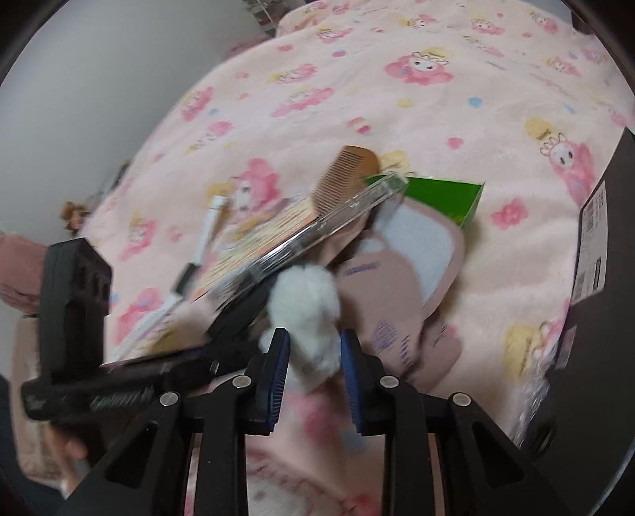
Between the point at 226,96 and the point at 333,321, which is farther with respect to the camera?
the point at 226,96

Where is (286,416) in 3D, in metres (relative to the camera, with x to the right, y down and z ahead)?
(-0.020, 0.100, 0.147)

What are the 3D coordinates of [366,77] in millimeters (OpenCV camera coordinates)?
(66, -250, 237)

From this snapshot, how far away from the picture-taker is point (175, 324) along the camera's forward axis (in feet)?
0.711

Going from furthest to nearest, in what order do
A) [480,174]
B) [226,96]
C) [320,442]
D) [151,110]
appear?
[151,110]
[226,96]
[480,174]
[320,442]

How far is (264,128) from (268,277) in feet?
0.705

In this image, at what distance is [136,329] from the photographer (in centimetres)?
20.6

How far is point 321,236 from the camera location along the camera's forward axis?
140 millimetres

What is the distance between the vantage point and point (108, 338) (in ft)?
0.671

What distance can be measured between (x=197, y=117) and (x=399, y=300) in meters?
0.481

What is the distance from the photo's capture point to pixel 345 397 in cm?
14.0

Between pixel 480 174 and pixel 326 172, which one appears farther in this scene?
pixel 326 172

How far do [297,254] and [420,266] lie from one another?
0.224 feet

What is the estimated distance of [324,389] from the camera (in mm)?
147

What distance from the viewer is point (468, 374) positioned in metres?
0.116

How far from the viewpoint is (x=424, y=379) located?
0.120 metres

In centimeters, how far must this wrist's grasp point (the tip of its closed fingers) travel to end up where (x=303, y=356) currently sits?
1.3

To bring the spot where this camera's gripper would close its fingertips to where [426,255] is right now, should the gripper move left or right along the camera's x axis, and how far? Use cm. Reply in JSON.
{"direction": "right", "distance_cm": 5.9}

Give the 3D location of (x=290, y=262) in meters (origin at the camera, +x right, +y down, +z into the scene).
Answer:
(-0.013, -0.005, 0.135)

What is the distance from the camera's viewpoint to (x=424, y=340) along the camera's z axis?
4.83 inches

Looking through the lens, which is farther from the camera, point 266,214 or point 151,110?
point 151,110

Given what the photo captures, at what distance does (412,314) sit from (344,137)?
0.630 ft

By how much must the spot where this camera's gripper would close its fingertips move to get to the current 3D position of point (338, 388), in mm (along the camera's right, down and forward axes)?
(14, 39, 14)

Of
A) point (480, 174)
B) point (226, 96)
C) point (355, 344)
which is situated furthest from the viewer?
point (226, 96)

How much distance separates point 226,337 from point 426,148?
0.223 metres

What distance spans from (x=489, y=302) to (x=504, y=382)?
0.176ft

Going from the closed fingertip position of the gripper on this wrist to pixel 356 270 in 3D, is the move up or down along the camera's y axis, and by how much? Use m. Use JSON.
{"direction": "up", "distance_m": 0.037}
